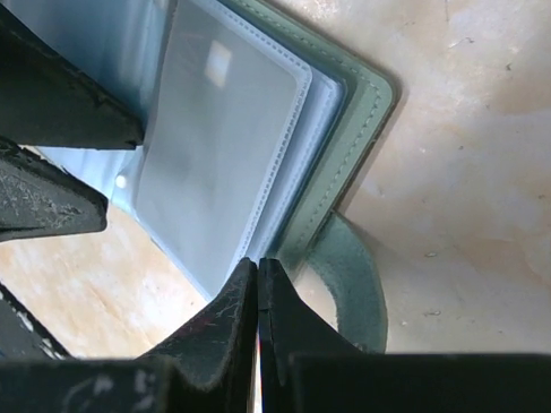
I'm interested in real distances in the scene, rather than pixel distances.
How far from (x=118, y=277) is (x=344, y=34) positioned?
15.6 cm

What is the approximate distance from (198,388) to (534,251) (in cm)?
9.7

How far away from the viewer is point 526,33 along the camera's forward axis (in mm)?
99

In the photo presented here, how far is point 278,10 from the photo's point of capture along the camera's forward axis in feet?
0.425

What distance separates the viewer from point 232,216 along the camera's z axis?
0.153 metres

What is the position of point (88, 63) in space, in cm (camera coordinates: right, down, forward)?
(-6.8, -5.2, 17.7)

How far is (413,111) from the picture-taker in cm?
11.8

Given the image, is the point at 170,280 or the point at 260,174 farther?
the point at 170,280

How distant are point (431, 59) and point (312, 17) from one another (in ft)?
0.108

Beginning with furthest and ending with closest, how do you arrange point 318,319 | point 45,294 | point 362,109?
point 45,294 > point 362,109 > point 318,319

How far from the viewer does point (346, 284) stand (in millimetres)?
139

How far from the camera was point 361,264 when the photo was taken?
0.450ft

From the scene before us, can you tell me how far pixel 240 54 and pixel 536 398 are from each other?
11.9 centimetres

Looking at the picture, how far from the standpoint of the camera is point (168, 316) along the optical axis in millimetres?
210

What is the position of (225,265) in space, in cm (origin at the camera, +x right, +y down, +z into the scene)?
(-1.6, 1.9, 16.1)

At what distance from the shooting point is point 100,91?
163mm

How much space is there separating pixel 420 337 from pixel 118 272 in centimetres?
14.1

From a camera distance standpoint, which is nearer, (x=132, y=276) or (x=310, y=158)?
(x=310, y=158)

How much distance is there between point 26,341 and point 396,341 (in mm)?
264

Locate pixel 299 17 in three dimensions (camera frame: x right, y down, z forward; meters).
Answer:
(0.006, -0.049, 0.127)

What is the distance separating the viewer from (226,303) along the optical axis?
4.13 inches

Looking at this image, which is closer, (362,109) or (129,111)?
(362,109)

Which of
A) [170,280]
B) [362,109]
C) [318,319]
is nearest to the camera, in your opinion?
[318,319]
